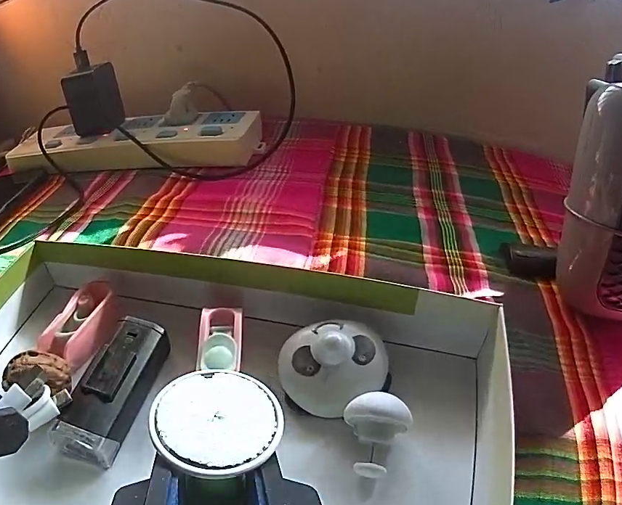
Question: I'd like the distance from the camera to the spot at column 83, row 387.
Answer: 15.2 centimetres

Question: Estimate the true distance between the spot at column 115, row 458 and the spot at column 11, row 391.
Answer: 5.0 centimetres

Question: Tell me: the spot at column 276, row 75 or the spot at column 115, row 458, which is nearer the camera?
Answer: the spot at column 115, row 458

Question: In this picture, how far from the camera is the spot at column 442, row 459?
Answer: 15.7 centimetres

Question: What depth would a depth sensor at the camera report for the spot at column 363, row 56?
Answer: 40.9 centimetres

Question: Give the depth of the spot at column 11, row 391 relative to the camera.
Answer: 13.2 centimetres

